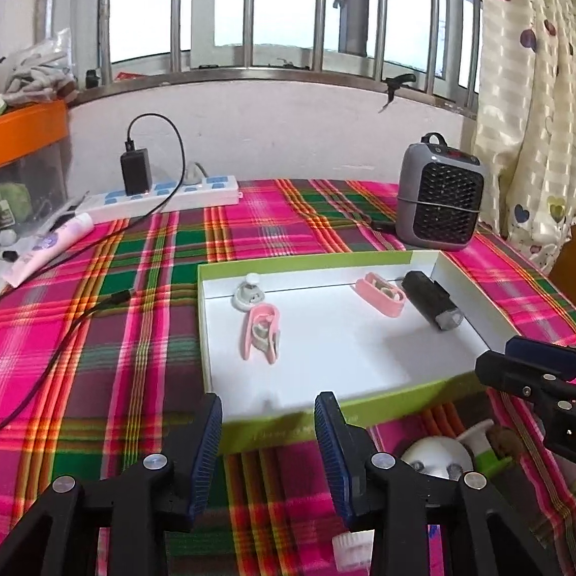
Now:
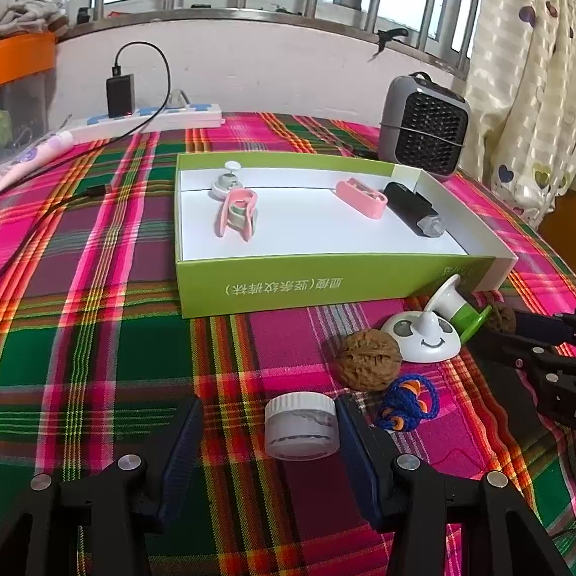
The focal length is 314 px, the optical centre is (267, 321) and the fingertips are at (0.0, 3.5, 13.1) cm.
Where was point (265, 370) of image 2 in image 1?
[290, 500]
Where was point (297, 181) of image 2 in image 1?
[317, 281]
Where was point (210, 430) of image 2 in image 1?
[244, 552]
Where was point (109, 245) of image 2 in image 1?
[140, 366]
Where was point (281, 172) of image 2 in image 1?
[301, 274]
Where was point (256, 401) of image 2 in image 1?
[283, 528]
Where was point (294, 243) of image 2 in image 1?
[316, 362]
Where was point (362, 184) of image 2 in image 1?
[380, 279]
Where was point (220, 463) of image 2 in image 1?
out of view
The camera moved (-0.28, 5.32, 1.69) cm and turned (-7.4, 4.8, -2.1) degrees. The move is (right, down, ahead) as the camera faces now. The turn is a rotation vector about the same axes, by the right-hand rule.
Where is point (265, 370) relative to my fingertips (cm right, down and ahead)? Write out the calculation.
Same point in image 1: (290, 500)
Lens distortion: too large to triangulate
Estimated depth ≈ 14.2 cm
Right of the camera = (x - centre x) × depth / focal length = (265 - 267) × 14.2 / 314 = -0.1 cm
Down from the camera = (y - centre y) × depth / focal length = (370 - 321) × 14.2 / 314 = 2.2 cm
Offset = (right, down, depth) - fingertips = (-0.1, 2.2, 14.2) - (0.0, 3.5, 13.1) = (-0.1, -1.3, 1.1) cm
Would the fingertips close on that exact spot? maybe
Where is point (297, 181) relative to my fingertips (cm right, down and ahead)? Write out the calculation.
Same point in image 1: (317, 281)
Lens distortion: too large to triangulate
Estimated depth ≈ 25.5 cm
Right of the camera ≈ 2.6 cm
Down from the camera ≈ -12.3 cm
Offset = (right, down, depth) - fingertips = (2.6, -12.3, 25.5) - (0.0, 3.5, 13.1) = (2.6, -15.8, 12.4) cm
Would the fingertips close on that exact spot? no
